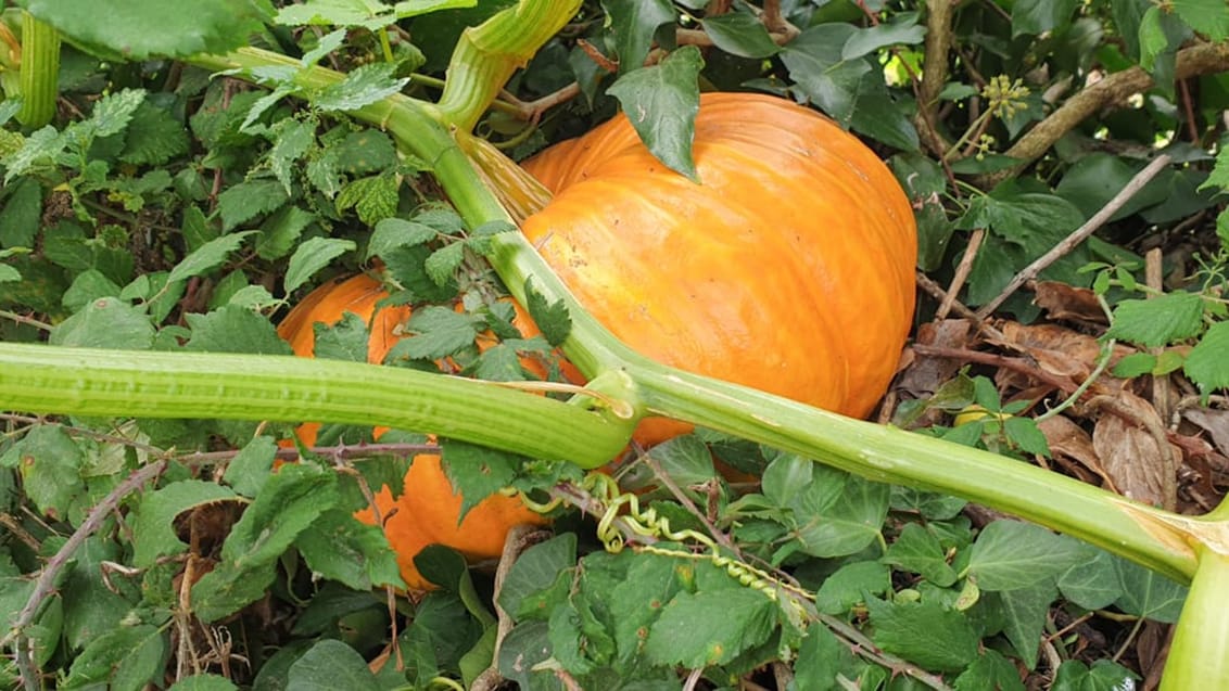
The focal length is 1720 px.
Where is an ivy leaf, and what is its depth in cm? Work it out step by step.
Position in the image: (664, 107)
Endpoints: (661, 61), (672, 169)
Size in pixels = sqrt((672 - 661)**2 + (169 - 61)**2) = 109 px
Physical size ~ 7.4 cm
Distance from the camera = focal length * physical size / size in pixels = 1720 * 7.4 / 109 = 116.8 cm
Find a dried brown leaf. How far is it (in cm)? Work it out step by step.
Position in the image: (1136, 449)
Endpoints: (1113, 398), (1162, 504)
Size in pixels = sqrt((1162 - 1113)**2 + (504 - 398)**2) = 117 px
Physical size ~ 7.7 cm
Distance from the camera = focal length * physical size / size in pixels = 1720 * 7.7 / 117 = 113.2 cm
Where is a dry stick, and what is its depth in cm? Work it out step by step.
Position in the image: (1078, 234)
Endpoints: (977, 316), (1169, 158)
Size in pixels = sqrt((1169 - 977)**2 + (316 - 158)**2) = 249 px
Physical size ~ 18.2 cm
Distance from the camera = focal length * physical size / size in pixels = 1720 * 18.2 / 249 = 125.7 cm
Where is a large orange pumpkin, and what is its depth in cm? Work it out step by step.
Position in the image: (737, 252)
Endpoints: (528, 167), (911, 307)
Size in pixels = sqrt((911 - 528)**2 + (307 - 167)**2) = 408 px
Physical size ~ 27.2 cm
Distance from the camera = focal length * physical size / size in pixels = 1720 * 27.2 / 408 = 114.7 cm
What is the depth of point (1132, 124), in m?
1.419
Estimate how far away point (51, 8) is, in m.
0.733
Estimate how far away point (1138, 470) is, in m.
1.114
